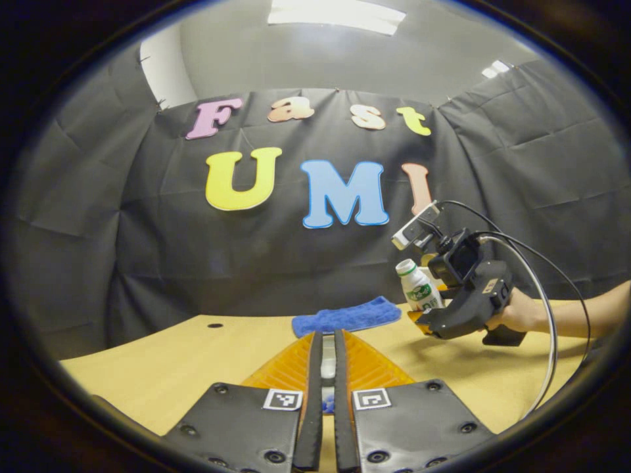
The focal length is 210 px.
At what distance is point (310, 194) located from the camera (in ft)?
2.82

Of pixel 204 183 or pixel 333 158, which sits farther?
pixel 333 158

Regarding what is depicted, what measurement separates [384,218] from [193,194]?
83.7cm

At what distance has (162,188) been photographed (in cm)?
75.6

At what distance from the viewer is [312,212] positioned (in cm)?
85.2

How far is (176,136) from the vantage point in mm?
815

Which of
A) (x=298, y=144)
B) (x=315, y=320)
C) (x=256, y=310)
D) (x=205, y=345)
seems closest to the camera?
(x=205, y=345)

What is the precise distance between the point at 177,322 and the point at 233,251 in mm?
473

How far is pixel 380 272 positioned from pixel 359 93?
125.3 cm

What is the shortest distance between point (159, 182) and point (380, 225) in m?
1.04

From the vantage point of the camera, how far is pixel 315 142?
914 mm

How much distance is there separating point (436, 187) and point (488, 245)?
441mm

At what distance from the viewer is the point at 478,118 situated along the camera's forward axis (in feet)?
2.59

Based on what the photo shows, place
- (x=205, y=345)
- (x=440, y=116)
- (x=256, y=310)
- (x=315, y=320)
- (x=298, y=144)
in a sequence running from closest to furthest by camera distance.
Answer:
(x=205, y=345) < (x=315, y=320) < (x=256, y=310) < (x=298, y=144) < (x=440, y=116)

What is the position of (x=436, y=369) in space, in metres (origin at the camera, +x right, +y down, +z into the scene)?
(0.217, 0.277, 0.262)

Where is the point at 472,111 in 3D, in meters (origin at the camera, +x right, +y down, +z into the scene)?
(0.992, -0.939, 0.816)

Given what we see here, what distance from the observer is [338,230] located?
33.63 inches

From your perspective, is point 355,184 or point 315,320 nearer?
point 315,320

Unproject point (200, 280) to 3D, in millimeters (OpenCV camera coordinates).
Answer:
(-480, 200, 766)

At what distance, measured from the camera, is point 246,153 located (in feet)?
2.83

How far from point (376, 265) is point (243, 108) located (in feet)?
3.79

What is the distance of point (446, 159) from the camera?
96.0cm

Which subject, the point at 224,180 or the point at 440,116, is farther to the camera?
the point at 440,116
